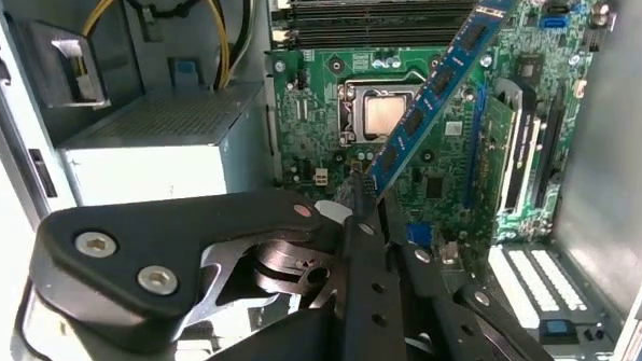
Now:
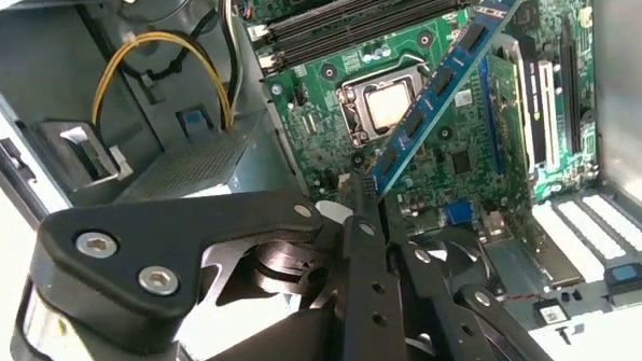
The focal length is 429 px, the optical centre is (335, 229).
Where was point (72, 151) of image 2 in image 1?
[60, 63]
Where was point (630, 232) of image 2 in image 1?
[566, 291]
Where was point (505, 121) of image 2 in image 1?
[488, 161]
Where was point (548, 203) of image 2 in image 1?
[500, 247]
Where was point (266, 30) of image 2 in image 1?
[288, 5]
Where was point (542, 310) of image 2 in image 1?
hidden
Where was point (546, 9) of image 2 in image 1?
[549, 70]
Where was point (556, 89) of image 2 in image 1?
[537, 145]
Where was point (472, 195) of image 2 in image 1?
[435, 221]
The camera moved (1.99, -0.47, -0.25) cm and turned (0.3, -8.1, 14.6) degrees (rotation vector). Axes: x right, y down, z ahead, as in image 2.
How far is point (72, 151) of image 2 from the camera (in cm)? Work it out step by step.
Same point in image 1: (60, 63)
Lens distortion: small
Corrected for the turn = (60, 63) rotated by (-0.3, 8.1, -14.6) degrees = (110, 140)
Disparity in x = 110 - 72 = 38 px
Pixels from centre = 110 - 335 = -225 px
Depth = (focal length · move right - pixels from centre · move ahead) / disparity = (429 · 1.99 - (-225) · (-0.25)) / 38 = (853.71 - 56.25) / 38 = 797.46 / 38 = 21.0 cm
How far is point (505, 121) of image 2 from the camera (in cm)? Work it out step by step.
Same point in image 1: (488, 161)
Lens distortion: small
Corrected for the turn = (488, 161) rotated by (-0.3, 8.1, -14.6) degrees = (536, 113)
Disparity in x = 536 - 505 = 31 px
Pixels from centre = 536 - 335 = 201 px
Depth = (focal length · move right - pixels from centre · move ahead) / disparity = (429 · 1.99 - 201 · (-0.25)) / 31 = (853.71 - (-50.25)) / 31 = 903.96 / 31 = 29.2 cm
